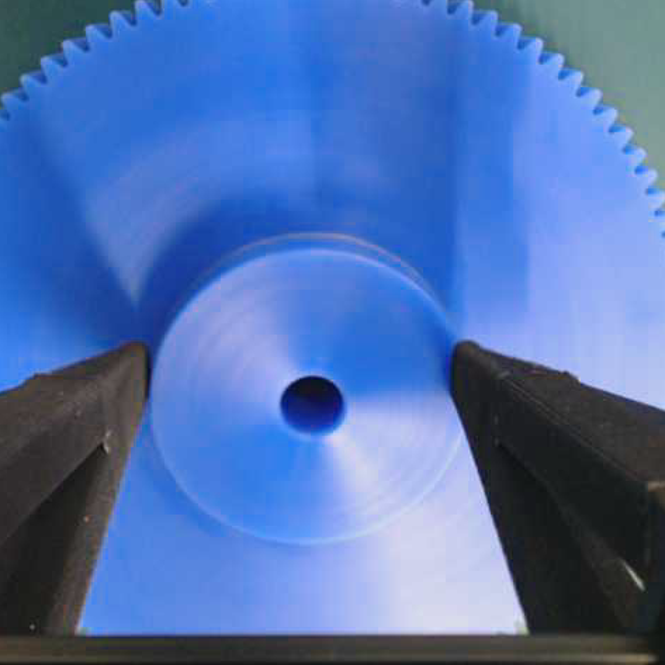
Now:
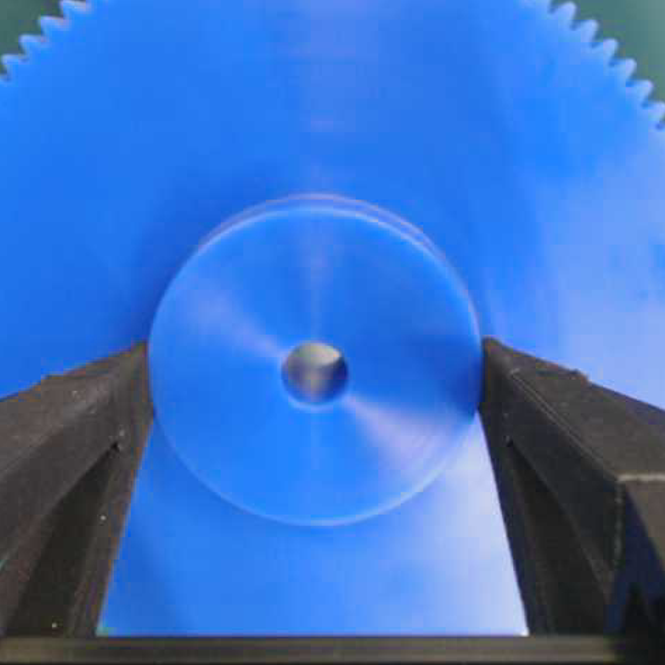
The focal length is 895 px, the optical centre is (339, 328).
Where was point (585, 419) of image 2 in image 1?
on the gripper
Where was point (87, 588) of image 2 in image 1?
moved
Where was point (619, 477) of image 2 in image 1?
on the gripper
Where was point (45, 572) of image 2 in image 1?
on the gripper
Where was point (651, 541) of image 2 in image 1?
on the gripper
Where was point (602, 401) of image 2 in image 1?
on the gripper
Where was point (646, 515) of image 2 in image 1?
on the gripper
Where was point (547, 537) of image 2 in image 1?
on the gripper
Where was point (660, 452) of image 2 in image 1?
on the gripper
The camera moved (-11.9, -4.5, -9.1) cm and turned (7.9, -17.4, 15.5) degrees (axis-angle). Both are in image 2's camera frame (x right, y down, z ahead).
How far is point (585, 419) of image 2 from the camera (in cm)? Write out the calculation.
Same point in image 1: it moves with the camera, so can't triangulate
Depth by eye ≈ 11.5 cm
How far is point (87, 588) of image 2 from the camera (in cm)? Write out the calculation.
Same point in image 1: it moved, so can't triangulate
Depth by eye ≈ 13.1 cm
